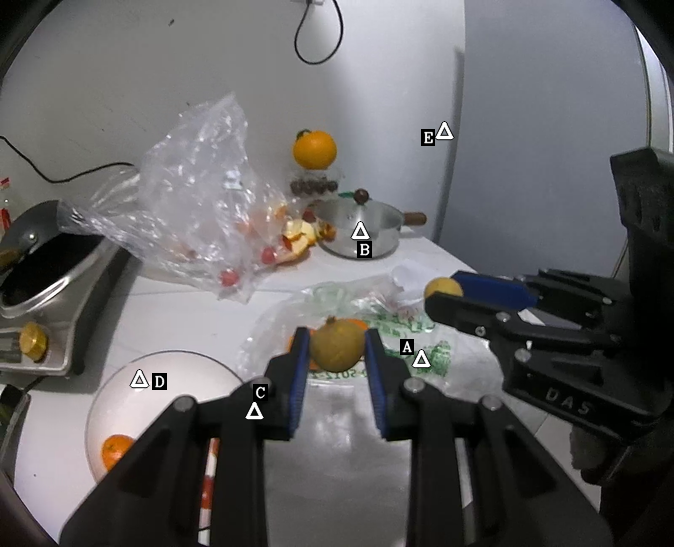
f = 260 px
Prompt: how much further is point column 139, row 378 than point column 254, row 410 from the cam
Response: Roughly 11.7 cm.

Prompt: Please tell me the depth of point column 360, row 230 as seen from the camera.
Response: 41.2 cm or so.

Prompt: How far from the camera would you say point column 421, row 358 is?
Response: That's 25.8 cm.

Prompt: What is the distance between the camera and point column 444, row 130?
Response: The depth is 74.7 cm.

